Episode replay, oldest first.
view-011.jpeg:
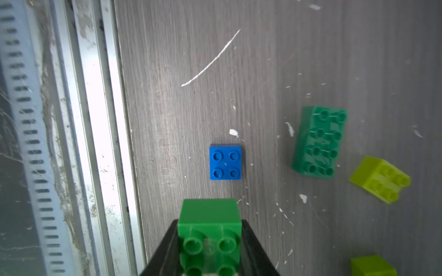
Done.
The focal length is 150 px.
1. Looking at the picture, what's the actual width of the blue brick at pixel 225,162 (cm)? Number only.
3.1
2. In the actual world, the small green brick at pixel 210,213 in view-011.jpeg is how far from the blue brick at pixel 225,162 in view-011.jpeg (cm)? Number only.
7.8
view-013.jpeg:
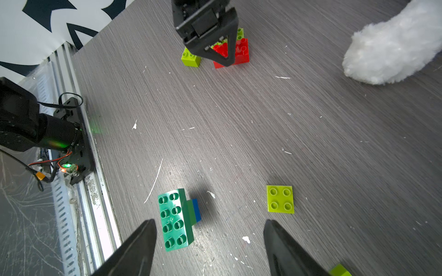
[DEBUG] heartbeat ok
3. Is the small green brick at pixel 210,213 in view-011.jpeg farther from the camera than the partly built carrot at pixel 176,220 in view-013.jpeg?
No
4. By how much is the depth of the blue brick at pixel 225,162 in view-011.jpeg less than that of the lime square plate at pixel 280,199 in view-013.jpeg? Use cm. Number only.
5.0
